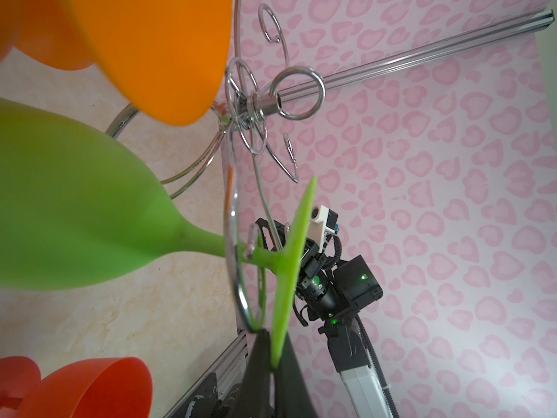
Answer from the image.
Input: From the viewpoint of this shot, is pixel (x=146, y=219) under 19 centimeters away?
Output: yes
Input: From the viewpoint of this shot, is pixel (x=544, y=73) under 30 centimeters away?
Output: no
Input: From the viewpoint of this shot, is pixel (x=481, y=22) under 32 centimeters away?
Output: no
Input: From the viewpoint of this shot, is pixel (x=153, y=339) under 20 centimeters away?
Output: no
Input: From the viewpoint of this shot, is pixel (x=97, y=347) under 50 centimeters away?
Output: yes
